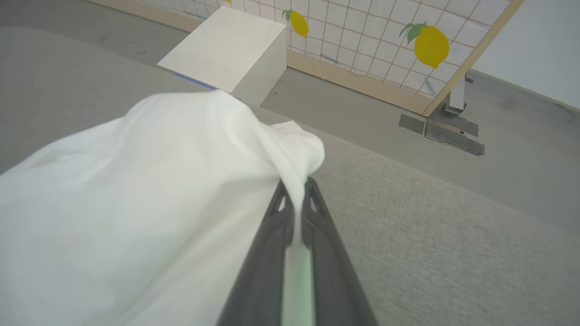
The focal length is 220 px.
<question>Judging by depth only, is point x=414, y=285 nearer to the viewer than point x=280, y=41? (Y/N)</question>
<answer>Y</answer>
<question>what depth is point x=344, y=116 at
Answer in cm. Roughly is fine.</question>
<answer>67 cm</answer>
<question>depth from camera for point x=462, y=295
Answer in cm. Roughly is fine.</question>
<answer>14 cm</answer>
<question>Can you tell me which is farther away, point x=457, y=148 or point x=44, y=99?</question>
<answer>point x=457, y=148</answer>
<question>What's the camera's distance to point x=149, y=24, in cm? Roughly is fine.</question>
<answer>87 cm</answer>
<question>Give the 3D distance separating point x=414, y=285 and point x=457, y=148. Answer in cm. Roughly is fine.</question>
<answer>66 cm</answer>
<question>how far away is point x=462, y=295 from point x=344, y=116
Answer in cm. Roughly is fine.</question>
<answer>58 cm</answer>
